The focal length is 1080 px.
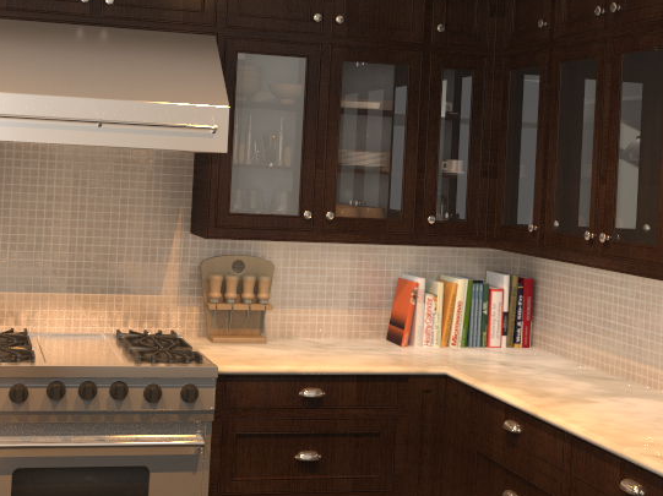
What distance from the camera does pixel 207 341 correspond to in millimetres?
4416

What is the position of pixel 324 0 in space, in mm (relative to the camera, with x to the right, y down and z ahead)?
(-27, -981, 4243)

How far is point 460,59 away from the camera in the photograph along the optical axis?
4.45 metres

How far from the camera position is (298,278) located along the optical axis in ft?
15.2

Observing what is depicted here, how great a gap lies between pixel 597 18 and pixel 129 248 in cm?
200

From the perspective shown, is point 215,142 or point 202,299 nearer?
point 215,142

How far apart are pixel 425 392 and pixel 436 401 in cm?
5

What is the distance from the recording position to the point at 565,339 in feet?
15.0

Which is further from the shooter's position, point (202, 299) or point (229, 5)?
point (202, 299)

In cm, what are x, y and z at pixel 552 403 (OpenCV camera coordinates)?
(71, 50, 365)

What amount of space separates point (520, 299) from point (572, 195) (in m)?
0.88

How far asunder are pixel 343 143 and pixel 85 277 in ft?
3.85

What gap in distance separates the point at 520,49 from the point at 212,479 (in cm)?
204

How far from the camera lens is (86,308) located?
171 inches

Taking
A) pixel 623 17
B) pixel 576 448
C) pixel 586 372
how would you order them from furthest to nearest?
pixel 586 372 > pixel 623 17 > pixel 576 448

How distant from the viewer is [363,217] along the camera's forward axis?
14.4 ft

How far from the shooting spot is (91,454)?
378cm

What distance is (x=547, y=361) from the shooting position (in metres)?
4.46

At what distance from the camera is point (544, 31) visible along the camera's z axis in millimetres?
4161

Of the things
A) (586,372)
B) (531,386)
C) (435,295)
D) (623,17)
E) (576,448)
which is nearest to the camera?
(576,448)

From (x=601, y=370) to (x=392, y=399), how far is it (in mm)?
834

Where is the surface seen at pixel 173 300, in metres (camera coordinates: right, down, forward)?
(-0.65, 0.22, 4.46)
